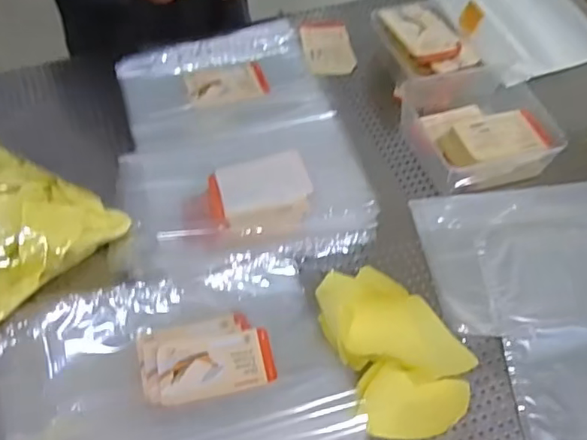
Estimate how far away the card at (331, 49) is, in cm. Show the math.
Opposite edges: (303, 49), (353, 49)
Actual size ≈ 9.0 cm
Apparent size = 353 - 303 = 50 px
Focal length ≈ 550 px
Depth = focal length × actual size / apparent size = 550 × 9.0 / 50 = 99.0 cm
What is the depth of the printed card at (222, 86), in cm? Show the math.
Opposite edges: (186, 92), (266, 79)
Actual size ≈ 13.6 cm
Apparent size = √((266 - 186)² + (92 - 79)²) = 81 px
Depth = focal length × actual size / apparent size = 550 × 13.6 / 81 = 92.3 cm
